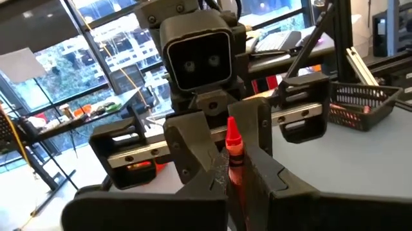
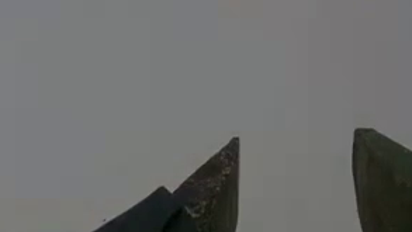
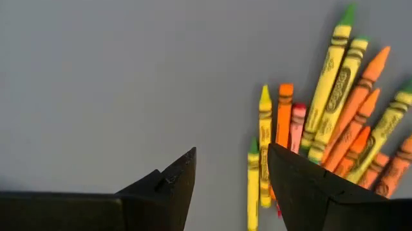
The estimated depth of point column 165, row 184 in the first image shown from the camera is 48.8 cm.
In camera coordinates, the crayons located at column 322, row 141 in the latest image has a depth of 13.7 cm.
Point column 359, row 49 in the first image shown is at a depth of 271.8 cm.
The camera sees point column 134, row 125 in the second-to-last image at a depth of 27.3 cm.
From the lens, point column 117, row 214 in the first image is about 3.5 cm away.
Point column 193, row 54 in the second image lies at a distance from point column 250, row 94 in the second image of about 4.8 cm.
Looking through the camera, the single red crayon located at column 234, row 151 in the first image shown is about 9.3 cm away.
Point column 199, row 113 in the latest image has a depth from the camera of 15.6 cm.
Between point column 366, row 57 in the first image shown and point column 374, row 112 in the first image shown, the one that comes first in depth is point column 374, row 112 in the first image shown.
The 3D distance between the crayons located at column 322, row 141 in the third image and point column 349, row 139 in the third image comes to 1.9 cm.
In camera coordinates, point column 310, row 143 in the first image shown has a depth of 44.1 cm.
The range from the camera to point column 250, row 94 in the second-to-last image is 26.3 cm.
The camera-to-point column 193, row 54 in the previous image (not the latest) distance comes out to 28.5 cm.
